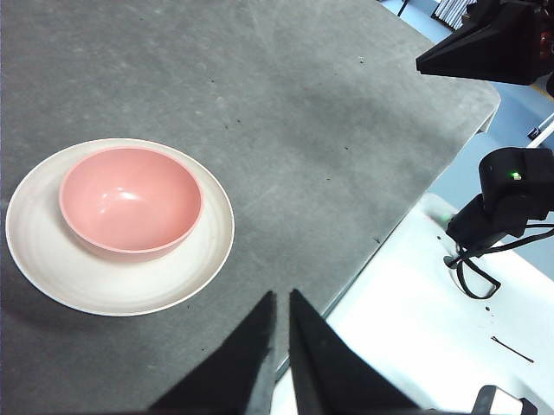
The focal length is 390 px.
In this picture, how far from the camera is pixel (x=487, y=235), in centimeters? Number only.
49.8
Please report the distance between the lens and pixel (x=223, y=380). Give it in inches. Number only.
2.9
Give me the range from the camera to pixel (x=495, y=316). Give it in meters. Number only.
0.491
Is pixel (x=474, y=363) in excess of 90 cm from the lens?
No.
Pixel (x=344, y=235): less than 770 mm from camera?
Yes.
